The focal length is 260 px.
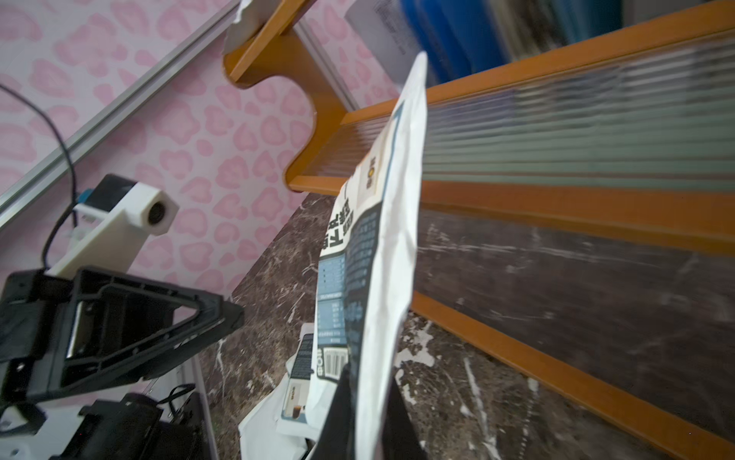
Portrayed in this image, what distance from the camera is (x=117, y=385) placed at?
0.495ft

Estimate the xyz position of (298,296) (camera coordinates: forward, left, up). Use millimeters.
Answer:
(484, 126, -115)

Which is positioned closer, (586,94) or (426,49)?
(586,94)

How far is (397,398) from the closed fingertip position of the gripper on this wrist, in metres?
0.02

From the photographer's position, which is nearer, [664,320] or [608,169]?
[608,169]

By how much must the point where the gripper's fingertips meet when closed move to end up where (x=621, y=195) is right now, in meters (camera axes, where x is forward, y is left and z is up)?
(0.018, -0.113, 0.065)

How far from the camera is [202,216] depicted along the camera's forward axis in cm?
63.6

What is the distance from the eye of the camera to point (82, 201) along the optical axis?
18.6 cm

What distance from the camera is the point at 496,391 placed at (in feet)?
0.75

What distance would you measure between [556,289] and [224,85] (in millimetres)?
741

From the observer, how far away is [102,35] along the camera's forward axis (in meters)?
0.49

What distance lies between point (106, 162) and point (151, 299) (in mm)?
545

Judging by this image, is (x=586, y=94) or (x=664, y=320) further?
(x=664, y=320)

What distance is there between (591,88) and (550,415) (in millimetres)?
220

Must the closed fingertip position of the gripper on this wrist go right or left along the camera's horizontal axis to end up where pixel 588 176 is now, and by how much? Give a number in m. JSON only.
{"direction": "right", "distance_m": 0.110}

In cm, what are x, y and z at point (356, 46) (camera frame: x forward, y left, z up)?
(63.5, 2.0, 42.3)

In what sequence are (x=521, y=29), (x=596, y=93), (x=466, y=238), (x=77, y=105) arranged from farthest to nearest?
(x=77, y=105), (x=466, y=238), (x=521, y=29), (x=596, y=93)

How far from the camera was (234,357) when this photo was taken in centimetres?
48.6

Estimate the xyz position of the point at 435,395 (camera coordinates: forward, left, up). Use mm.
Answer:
(255, -70, -152)

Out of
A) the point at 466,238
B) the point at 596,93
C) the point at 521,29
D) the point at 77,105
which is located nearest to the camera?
the point at 596,93

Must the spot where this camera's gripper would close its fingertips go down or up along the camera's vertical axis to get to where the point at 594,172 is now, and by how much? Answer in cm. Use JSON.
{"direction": "up", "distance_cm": 7.7}

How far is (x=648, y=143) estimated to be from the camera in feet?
0.39

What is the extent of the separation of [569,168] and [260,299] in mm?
562

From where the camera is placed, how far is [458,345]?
0.27 meters

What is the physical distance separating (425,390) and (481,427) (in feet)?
0.19

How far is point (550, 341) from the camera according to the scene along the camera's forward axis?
0.734 ft

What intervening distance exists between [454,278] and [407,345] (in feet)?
0.31
